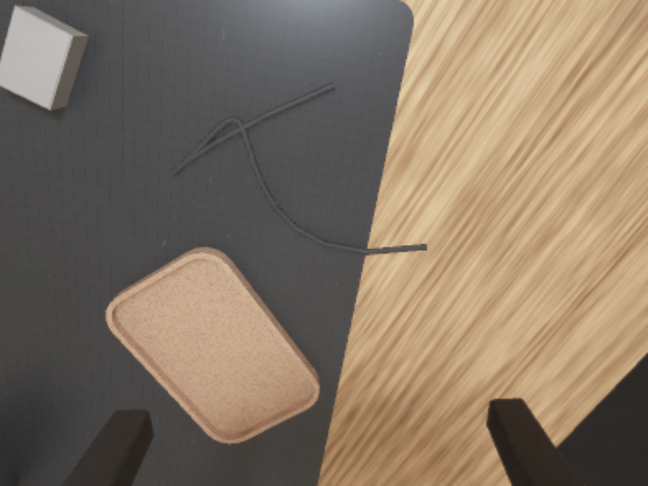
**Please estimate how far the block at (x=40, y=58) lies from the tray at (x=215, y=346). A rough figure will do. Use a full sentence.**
The vector from the block at (x=40, y=58) to the tray at (x=215, y=346) has a length of 9 inches.

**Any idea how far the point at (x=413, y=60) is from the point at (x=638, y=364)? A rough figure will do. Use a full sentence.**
The point at (x=413, y=60) and the point at (x=638, y=364) are 54 inches apart.

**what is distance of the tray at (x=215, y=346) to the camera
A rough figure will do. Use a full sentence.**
The range from the camera to the tray at (x=215, y=346) is 16 inches.

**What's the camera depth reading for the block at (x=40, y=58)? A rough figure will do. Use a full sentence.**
Measured from the camera, the block at (x=40, y=58) is 12 inches away.

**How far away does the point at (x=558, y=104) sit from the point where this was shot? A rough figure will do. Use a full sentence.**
The point at (x=558, y=104) lies at roughly 13 inches from the camera.

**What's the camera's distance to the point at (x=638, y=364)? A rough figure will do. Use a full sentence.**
Relative to the camera, the point at (x=638, y=364) sits at a depth of 53 inches.

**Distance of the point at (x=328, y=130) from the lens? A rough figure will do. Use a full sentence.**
From the lens, the point at (x=328, y=130) is about 14 inches away.

